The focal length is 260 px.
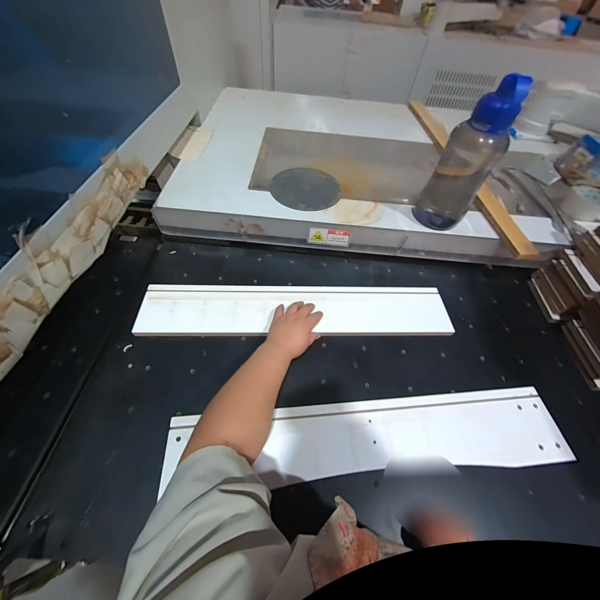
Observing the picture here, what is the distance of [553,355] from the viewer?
21.87 inches

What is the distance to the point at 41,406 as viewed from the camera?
1.490ft

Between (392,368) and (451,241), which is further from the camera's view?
(451,241)

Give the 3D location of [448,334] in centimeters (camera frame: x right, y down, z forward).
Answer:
(31.9, 7.3, 56.4)

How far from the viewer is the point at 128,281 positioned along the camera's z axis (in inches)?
23.93

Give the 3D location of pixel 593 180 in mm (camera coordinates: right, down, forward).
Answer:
(786, -319, 702)

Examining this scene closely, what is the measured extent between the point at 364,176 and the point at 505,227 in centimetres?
36.1

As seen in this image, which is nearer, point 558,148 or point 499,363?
point 499,363

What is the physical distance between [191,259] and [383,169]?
0.603 m

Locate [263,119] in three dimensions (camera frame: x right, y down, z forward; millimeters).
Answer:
(-117, -574, 832)

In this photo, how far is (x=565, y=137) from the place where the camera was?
89.1cm

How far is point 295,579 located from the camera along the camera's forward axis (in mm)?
193

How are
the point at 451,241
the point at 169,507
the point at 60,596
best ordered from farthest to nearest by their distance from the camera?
the point at 451,241
the point at 60,596
the point at 169,507

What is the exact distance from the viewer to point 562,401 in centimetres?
50.0

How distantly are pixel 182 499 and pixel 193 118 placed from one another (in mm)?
937

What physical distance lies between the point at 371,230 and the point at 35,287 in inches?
23.13

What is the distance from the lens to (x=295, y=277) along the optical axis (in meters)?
0.638

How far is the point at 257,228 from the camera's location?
0.613 meters

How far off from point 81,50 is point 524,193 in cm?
138.8

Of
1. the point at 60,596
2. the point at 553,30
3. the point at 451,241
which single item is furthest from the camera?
the point at 553,30

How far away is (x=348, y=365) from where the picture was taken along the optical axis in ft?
1.715

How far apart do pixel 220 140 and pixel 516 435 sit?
960 millimetres

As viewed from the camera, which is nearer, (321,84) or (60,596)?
(60,596)
